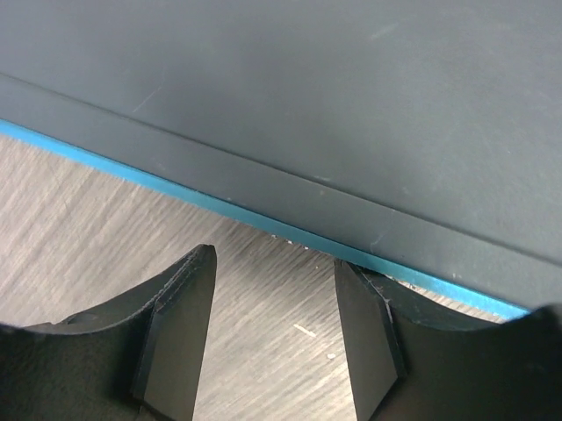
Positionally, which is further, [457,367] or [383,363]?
[383,363]

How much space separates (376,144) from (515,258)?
52 millimetres

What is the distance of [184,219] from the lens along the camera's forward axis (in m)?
0.165

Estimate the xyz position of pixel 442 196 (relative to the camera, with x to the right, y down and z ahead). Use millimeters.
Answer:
(46, -4, 99)

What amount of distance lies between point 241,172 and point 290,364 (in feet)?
0.357

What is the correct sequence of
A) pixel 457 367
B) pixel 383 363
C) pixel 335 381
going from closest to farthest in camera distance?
1. pixel 457 367
2. pixel 383 363
3. pixel 335 381

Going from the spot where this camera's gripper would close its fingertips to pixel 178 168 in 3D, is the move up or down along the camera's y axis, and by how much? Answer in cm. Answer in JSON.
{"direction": "up", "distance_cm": 3.3}

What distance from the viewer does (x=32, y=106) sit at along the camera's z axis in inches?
4.71

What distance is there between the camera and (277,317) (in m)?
0.167

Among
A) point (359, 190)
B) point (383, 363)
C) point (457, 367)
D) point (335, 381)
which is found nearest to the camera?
point (457, 367)

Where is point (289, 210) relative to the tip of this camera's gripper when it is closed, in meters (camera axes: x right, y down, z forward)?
(0.006, -0.019, -0.040)

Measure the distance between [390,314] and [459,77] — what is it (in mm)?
65

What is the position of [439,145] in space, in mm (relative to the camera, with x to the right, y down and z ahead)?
(44, -19, 97)

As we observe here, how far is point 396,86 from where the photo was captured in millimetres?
96

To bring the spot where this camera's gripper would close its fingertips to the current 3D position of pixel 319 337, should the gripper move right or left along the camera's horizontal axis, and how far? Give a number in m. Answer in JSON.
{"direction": "right", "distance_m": 0.021}

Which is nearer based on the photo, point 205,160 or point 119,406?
point 119,406

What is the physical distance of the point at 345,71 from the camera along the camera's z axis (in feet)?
0.319

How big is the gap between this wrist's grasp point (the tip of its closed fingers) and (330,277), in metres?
0.029

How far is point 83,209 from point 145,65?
3.90 inches

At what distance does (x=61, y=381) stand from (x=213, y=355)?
0.453 ft

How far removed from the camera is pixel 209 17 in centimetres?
10.1

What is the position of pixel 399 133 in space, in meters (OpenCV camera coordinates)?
(0.033, -0.022, 0.098)

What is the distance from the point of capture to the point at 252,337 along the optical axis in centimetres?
17.2

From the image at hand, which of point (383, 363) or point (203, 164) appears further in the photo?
point (203, 164)

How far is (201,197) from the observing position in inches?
4.49

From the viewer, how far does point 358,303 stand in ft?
0.349

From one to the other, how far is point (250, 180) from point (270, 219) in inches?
0.56
